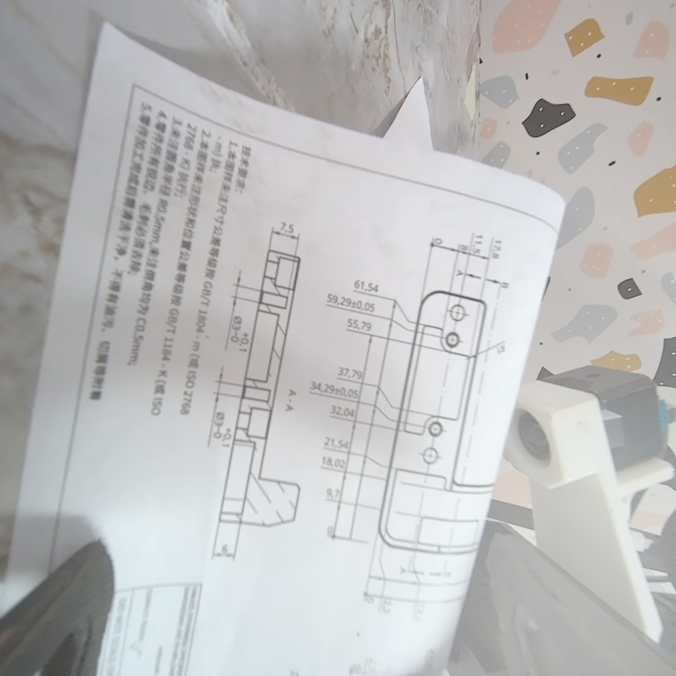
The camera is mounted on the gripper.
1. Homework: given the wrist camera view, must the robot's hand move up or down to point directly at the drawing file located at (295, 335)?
up
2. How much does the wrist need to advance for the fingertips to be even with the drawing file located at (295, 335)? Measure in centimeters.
3.7 cm
